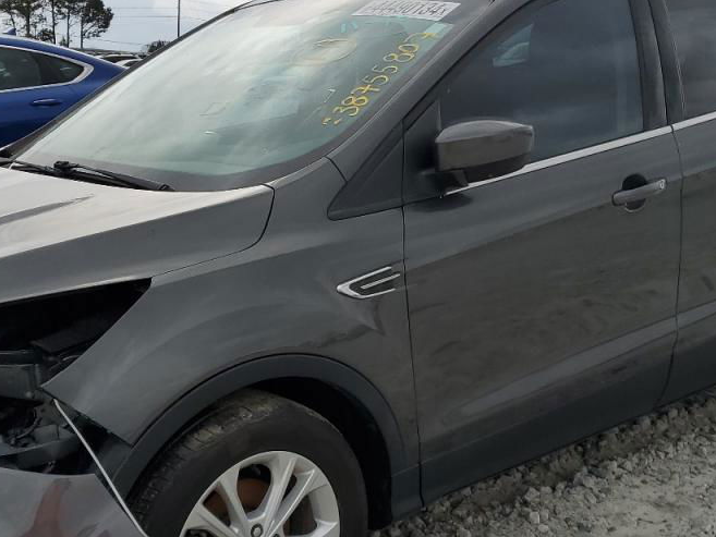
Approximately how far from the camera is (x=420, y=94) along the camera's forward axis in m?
2.81

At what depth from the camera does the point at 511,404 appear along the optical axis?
303 cm

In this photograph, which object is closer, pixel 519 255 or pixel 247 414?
pixel 247 414

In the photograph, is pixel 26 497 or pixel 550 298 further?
pixel 550 298

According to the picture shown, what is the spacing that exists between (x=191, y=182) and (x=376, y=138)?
485 mm

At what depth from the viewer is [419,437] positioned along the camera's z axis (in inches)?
111

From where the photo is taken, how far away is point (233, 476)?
2405mm

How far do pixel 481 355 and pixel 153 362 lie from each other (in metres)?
1.02

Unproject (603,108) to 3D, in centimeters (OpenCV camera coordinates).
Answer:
(74, -48, 332)

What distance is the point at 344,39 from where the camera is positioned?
3129 mm

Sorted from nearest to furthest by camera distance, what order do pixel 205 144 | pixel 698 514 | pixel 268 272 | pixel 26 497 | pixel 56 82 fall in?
1. pixel 26 497
2. pixel 268 272
3. pixel 205 144
4. pixel 698 514
5. pixel 56 82

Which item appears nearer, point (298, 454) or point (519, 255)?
point (298, 454)

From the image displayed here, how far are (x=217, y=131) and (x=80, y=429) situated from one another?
108 centimetres

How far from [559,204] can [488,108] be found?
0.35m

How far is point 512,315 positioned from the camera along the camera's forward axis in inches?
117

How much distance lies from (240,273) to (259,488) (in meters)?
0.52

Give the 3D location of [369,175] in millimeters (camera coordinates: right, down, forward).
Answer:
(28, -231, 2707)

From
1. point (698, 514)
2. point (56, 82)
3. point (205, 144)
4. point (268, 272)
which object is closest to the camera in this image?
point (268, 272)

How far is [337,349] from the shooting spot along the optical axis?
2560mm

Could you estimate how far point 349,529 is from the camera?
2.66 meters

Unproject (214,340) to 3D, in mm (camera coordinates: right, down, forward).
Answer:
(-318, 159, 2340)

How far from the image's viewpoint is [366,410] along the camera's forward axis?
8.76 feet

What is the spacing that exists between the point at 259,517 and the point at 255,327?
0.45 meters
